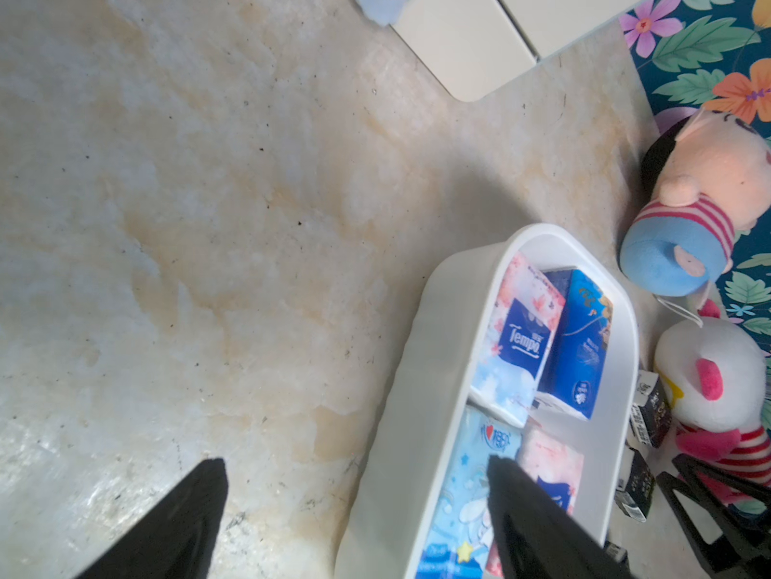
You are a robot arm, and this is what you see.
<question>In gripper-forward terms, how far away is the blue pack at x=568, y=387 from the tips in inches?</question>
<answer>Approx. 3.1 inches.</answer>
